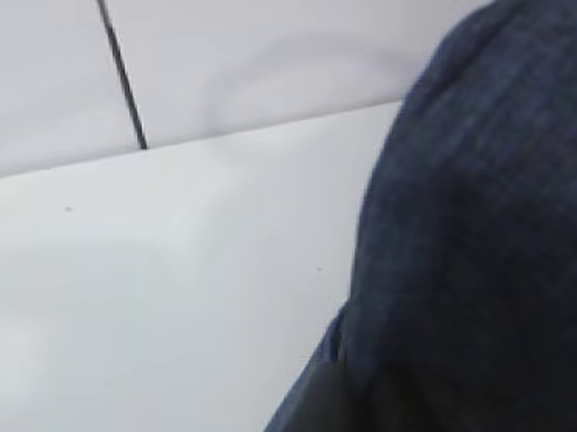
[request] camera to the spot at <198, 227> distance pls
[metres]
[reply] 0.333 metres
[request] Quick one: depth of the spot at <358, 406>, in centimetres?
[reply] 10.2 centimetres
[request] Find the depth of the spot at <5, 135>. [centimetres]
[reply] 38.0 centimetres
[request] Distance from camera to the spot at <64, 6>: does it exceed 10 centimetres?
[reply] Yes
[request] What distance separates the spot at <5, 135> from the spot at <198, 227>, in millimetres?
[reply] 116 millimetres
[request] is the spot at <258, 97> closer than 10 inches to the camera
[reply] No
